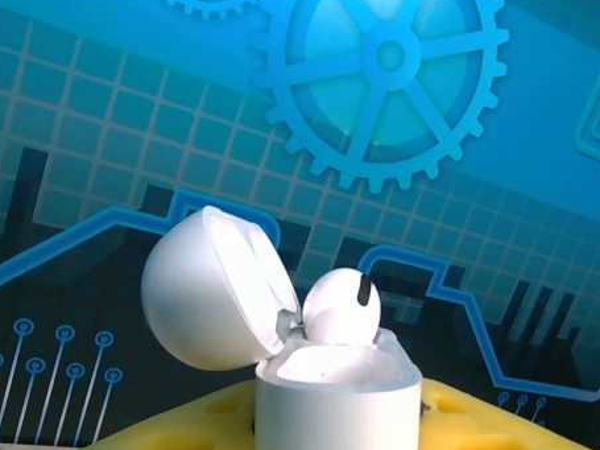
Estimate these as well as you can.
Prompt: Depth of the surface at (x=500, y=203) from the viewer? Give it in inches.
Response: 24

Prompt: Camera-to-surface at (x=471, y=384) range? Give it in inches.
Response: 27

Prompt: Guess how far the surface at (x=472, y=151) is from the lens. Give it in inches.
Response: 23

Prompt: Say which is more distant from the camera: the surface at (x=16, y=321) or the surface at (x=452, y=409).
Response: surface at (x=16, y=321)

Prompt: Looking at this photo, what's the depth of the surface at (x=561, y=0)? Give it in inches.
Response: 22

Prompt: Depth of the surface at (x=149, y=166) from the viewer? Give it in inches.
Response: 20

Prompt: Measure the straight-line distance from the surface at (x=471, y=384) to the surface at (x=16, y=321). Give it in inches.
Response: 22

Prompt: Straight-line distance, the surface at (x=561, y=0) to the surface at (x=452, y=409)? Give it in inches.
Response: 25

